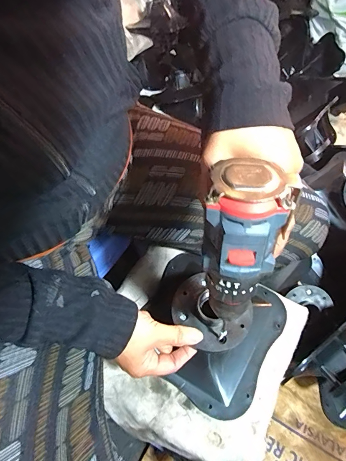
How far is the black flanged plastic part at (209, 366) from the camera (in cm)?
43.0
